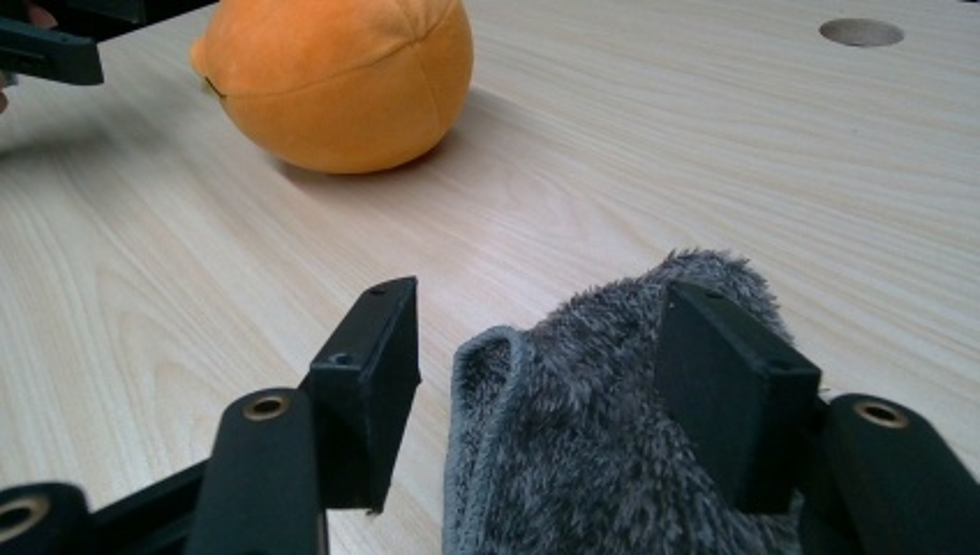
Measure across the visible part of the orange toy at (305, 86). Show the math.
Actual span ≈ 12.0 cm
Edges: (213, 86), (468, 86)
Span in the image = 468 − 213 = 255 px
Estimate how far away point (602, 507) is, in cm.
13.1
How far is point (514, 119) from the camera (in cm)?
30.6
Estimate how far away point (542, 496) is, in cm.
13.4
